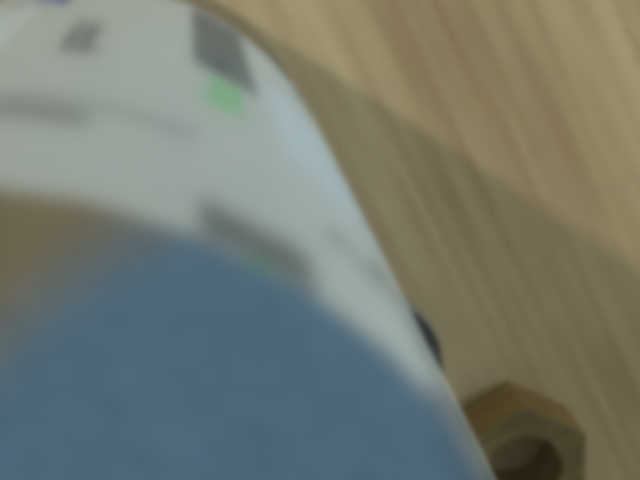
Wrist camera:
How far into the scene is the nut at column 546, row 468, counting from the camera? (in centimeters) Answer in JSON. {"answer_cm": 12.1}
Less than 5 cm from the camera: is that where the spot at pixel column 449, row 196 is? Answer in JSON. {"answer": false}
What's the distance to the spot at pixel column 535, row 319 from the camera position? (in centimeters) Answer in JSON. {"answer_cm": 11.9}
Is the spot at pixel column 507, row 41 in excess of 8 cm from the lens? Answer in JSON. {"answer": true}
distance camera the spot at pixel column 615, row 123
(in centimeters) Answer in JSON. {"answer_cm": 11.3}
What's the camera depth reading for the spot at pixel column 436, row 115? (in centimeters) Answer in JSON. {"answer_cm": 11.0}
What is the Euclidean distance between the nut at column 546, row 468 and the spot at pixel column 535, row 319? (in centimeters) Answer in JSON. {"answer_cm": 1.7}
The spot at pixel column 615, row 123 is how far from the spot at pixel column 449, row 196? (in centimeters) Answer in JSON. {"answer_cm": 1.8}
